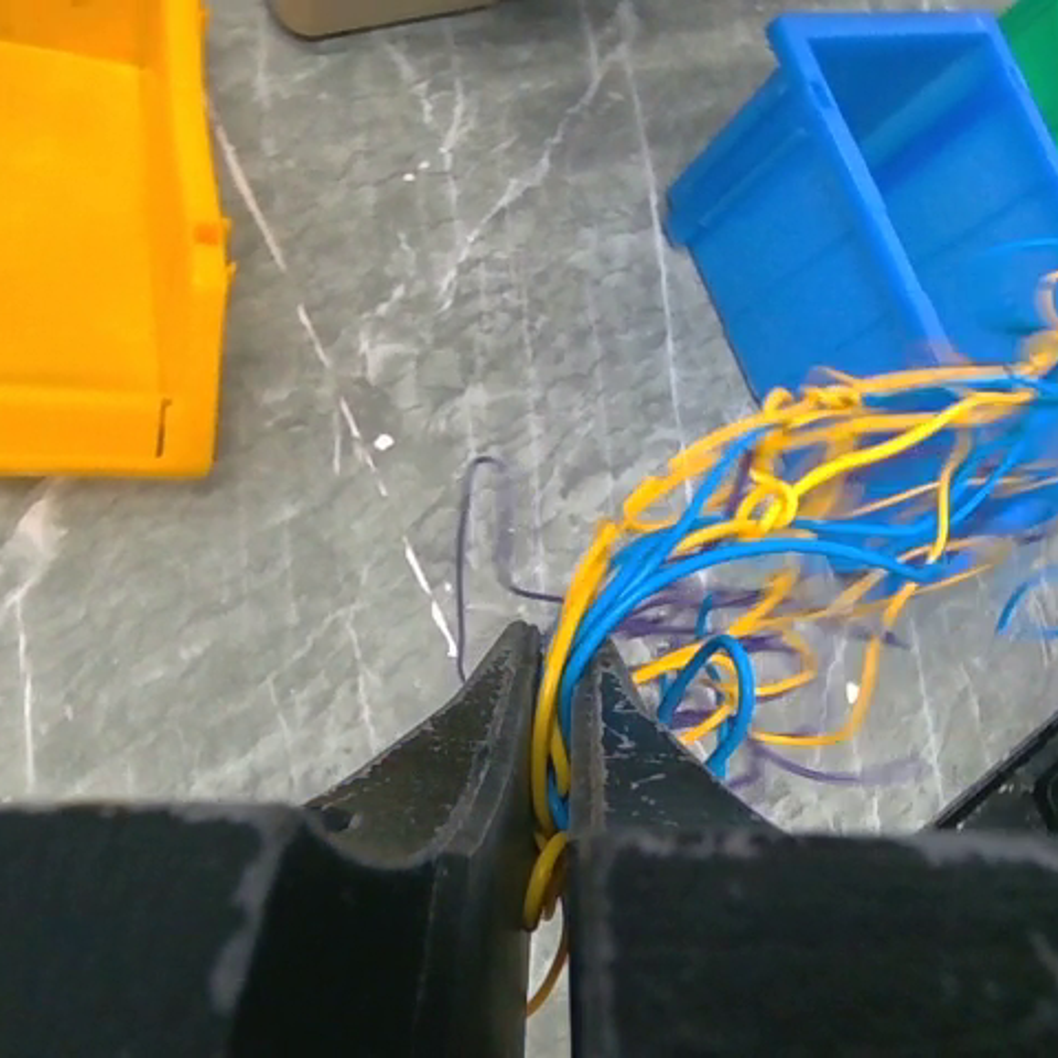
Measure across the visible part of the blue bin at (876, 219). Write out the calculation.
Physical size ≈ 17.6 cm
Edge pixels: (703, 281), (1041, 120)
Size in the image = sqrt((1041 - 703)^2 + (281 - 120)^2) = 374 px
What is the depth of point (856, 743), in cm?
44.3
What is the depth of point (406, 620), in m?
0.354
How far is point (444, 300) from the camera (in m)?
0.397
